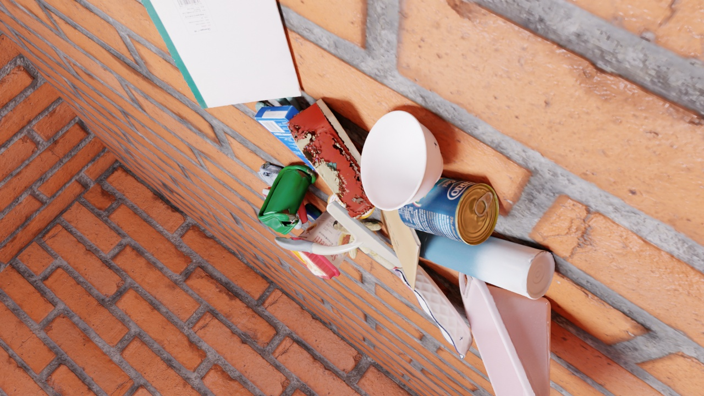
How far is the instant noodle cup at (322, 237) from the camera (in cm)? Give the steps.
Edge pixels: (300, 234), (340, 274)
Actual size parallel to the image plane ~ 12.1 cm
Size in pixels = sqrt((340 - 300)**2 + (274 - 234)**2) = 57 px
Focal length ~ 500 px
Distance = focal length * actual size / size in pixels = 500 * 12.1 / 57 = 106.1 cm
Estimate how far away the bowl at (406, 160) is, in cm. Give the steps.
Edge pixels: (395, 110), (395, 210)
Actual size parallel to the image plane ~ 12.1 cm
Size in pixels = 210 - 110 = 100 px
Distance = focal length * actual size / size in pixels = 500 * 12.1 / 100 = 60.5 cm
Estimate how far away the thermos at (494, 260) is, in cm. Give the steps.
Edge pixels: (417, 235), (554, 272)
Actual size parallel to the image plane ~ 20.1 cm
Size in pixels = sqrt((554 - 417)**2 + (272 - 235)**2) = 142 px
Distance = focal length * actual size / size in pixels = 500 * 20.1 / 142 = 70.8 cm
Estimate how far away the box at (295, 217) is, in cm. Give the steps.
Edge pixels: (267, 188), (302, 228)
Actual size parallel to the image plane ~ 12.4 cm
Size in pixels = sqrt((302 - 267)**2 + (228 - 188)**2) = 53 px
Distance = focal length * actual size / size in pixels = 500 * 12.4 / 53 = 117.0 cm
